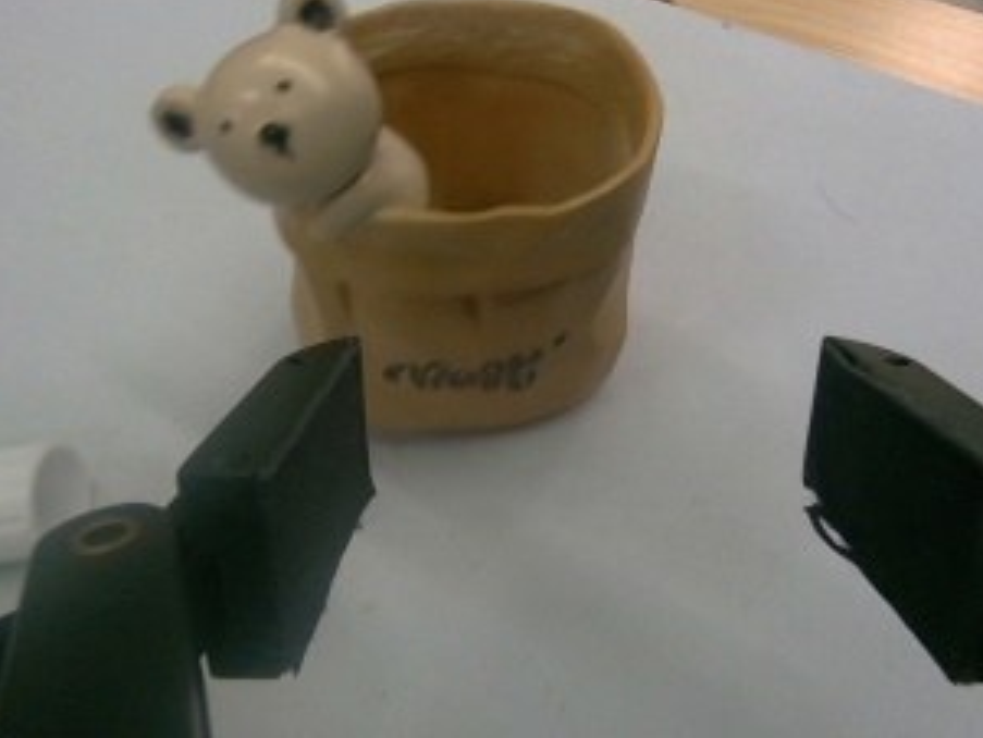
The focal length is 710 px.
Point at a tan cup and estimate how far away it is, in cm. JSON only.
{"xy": [475, 285], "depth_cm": 12.9}
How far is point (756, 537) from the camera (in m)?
0.17
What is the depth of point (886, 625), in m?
0.16
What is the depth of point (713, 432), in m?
0.18
